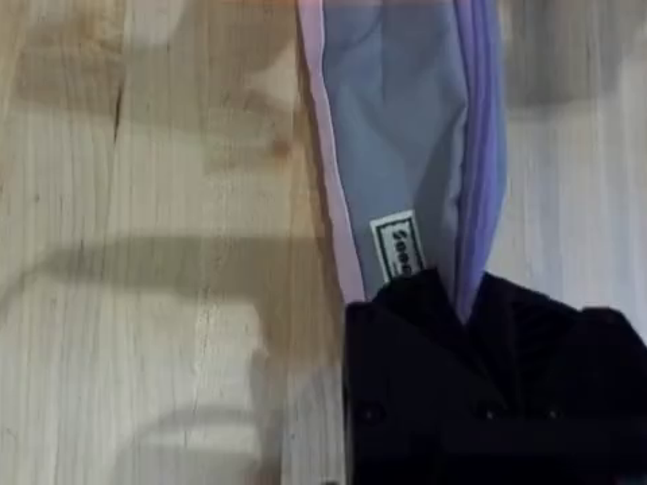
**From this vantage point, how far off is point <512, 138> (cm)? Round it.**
Approximately 29 cm.

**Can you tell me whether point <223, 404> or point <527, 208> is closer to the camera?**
Point <223, 404> is in front.

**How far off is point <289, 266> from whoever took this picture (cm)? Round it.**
26 cm, roughly.

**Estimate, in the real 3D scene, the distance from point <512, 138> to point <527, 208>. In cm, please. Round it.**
approx 4 cm

